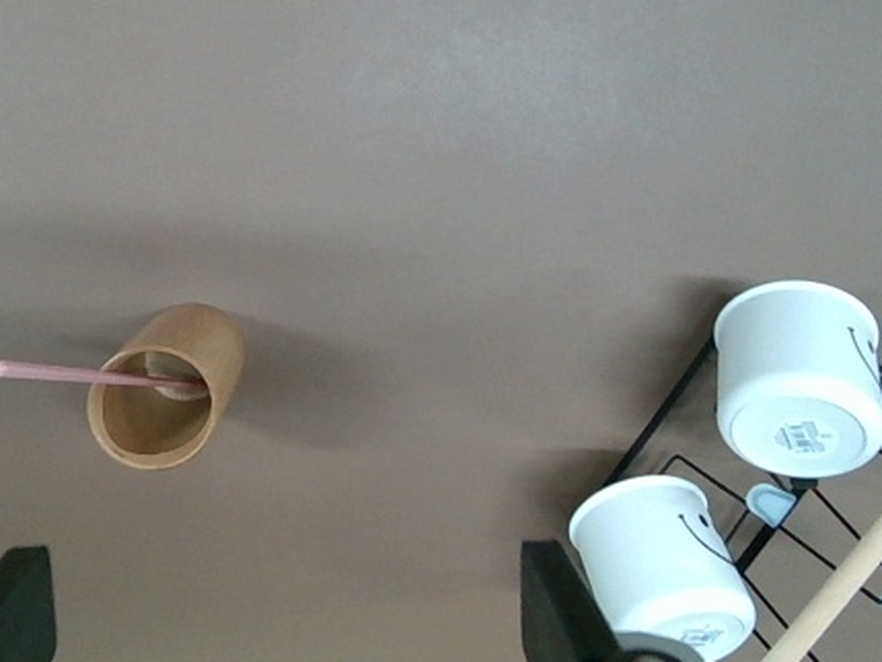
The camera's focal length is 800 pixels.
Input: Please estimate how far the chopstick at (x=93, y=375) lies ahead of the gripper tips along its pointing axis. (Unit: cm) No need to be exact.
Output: 31
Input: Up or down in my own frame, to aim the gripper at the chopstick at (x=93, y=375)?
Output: down
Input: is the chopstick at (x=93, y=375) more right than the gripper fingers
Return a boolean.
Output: false
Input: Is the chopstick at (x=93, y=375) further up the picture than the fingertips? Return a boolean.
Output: true
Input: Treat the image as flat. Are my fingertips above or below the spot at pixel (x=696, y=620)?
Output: above
